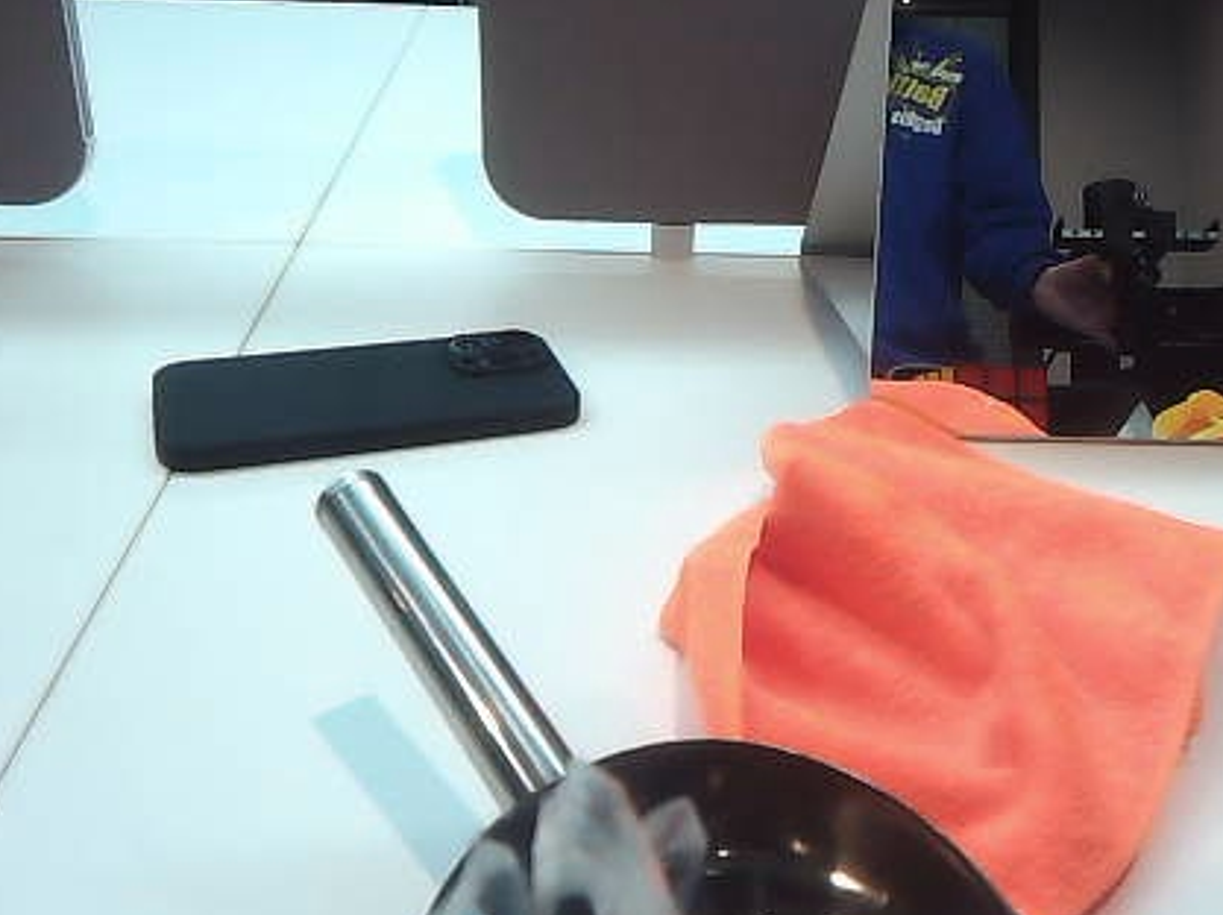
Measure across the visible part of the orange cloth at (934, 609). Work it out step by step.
Actual span ≈ 13.0 cm
Edge pixels: (766, 505), (1177, 760)
Span in the image = √((1177 - 766)² + (760 - 505)²) = 484 px
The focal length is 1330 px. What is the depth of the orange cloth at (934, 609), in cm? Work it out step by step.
Distance = focal length × actual span / span in the image = 1330 × 13.0 / 484 = 35.7 cm
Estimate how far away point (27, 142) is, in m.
0.671
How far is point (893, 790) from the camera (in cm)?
33.3
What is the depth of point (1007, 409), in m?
0.542
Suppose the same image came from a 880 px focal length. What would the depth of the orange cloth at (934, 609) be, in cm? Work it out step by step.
Distance = focal length × actual span / span in the image = 880 × 13.0 / 484 = 23.6 cm
